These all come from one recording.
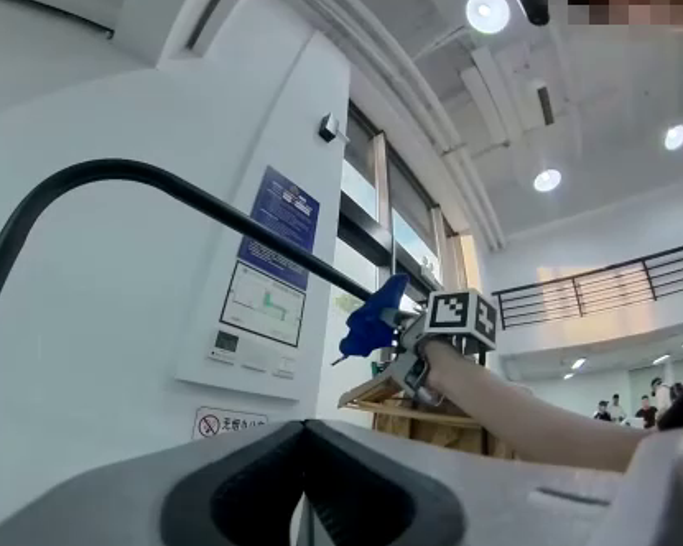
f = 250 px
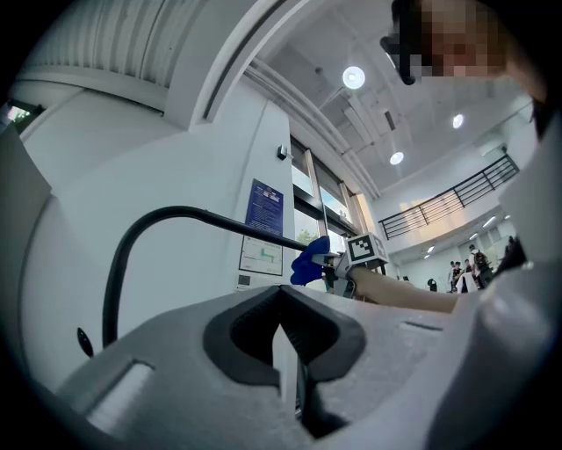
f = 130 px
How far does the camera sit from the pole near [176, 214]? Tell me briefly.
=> I'd say 0.199 m.
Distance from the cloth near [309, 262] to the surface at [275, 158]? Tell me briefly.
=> 1.225 m
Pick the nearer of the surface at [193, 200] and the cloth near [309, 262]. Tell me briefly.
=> Pretty sure it's the cloth near [309, 262].
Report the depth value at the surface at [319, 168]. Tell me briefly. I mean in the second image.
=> It's 3.405 m away.
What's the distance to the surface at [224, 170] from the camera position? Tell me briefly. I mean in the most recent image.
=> 0.855 m or so.
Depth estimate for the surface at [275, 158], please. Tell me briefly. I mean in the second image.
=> Roughly 1.310 m from the viewpoint.
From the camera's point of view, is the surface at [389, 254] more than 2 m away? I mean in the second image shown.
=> yes
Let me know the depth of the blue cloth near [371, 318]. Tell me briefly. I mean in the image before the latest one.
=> I'd say 0.464 m.
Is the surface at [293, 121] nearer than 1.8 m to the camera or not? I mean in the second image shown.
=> no
